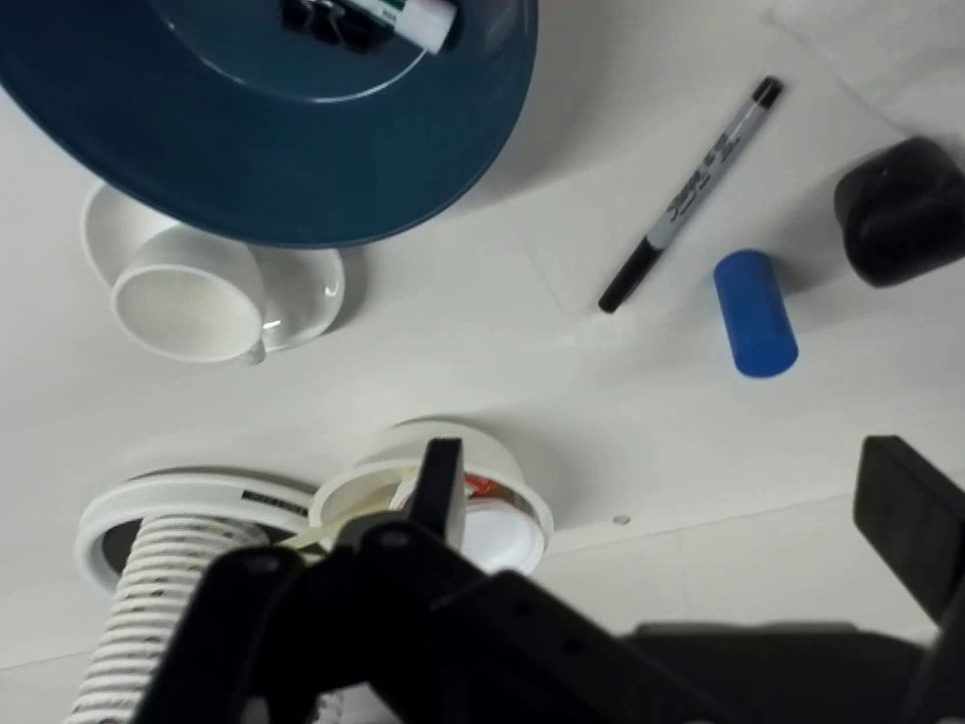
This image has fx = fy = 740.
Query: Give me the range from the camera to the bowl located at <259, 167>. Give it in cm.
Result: 29.0 cm.
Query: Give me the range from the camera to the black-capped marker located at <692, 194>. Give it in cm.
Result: 33.6 cm.
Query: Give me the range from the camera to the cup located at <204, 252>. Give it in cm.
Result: 31.2 cm.
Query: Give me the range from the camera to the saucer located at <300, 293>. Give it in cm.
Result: 37.1 cm.
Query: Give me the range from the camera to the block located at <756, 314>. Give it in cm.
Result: 34.7 cm.
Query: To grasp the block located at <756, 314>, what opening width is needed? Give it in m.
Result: I'd put it at 0.029 m.
